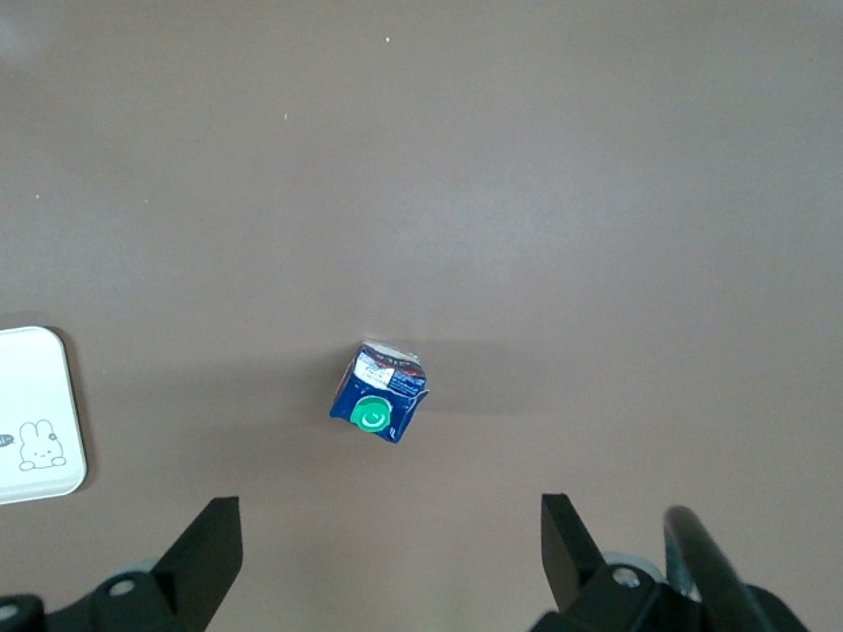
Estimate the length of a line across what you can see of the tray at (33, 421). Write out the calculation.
Actual span ~ 22.3 cm
Opposite edges: (44, 327), (44, 498)
Apparent span = 498 - 327 = 171 px
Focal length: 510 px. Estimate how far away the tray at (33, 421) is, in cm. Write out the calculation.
Distance = focal length * actual span / apparent span = 510 * 22.3 / 171 = 66.5 cm
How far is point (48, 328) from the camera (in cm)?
64.4
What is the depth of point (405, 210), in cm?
64.0
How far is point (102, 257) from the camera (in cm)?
63.8
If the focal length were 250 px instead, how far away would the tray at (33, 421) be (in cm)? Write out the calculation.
Distance = focal length * actual span / apparent span = 250 * 22.3 / 171 = 32.6 cm
